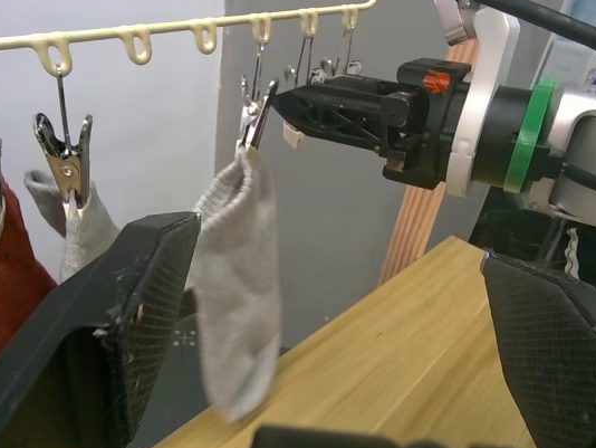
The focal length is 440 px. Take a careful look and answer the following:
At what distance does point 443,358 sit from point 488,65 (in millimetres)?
307

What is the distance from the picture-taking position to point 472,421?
14.04 inches

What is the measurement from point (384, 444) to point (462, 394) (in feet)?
1.24

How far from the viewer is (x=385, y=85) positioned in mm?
218

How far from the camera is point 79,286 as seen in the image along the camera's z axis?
0.07m

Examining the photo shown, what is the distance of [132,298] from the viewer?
0.216 ft

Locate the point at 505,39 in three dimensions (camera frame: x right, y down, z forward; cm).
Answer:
(9.3, -8.3, 19.1)

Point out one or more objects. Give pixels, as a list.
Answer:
- metal clip (255, 111)

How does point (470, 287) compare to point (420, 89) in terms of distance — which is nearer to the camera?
point (420, 89)

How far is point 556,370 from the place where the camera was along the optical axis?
75 millimetres

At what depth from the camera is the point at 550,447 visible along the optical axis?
0.07m

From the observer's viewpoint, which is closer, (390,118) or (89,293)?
(89,293)

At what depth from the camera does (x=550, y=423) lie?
0.07 metres

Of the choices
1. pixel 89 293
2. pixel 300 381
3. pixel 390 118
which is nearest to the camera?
pixel 89 293

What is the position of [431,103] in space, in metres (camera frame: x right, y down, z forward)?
(0.065, -0.058, 0.209)

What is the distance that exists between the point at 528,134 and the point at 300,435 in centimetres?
17.9

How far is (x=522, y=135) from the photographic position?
0.613 ft

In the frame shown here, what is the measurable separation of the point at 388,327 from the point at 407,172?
27.5 centimetres
